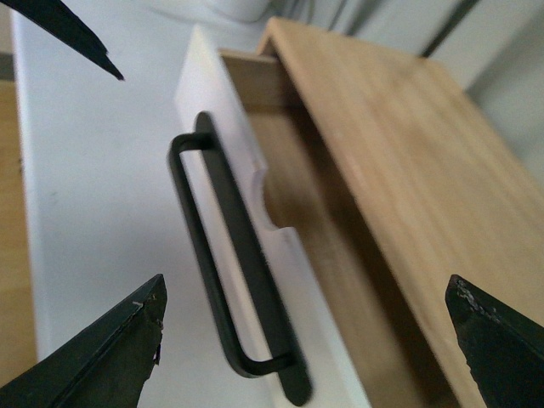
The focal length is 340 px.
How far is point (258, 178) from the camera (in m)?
0.21
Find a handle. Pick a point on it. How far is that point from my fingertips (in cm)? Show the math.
Where the fingertips would meet: pixel (298, 283), depth: about 10.0 cm
Handle: pixel (287, 363), depth: about 18.1 cm
Forward = object depth - fingertip depth = 18.1 - 10.0 = 8.1 cm
Right of the fingertips: about 0.0 cm
Down from the fingertips: about 6.1 cm
Straight-line distance = sqrt(forward^2 + right^2 + down^2) = sqrt(8.1^2 + 0.0^2 + 6.1^2) = 10.1 cm
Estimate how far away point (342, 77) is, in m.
0.29
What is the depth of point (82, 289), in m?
0.31
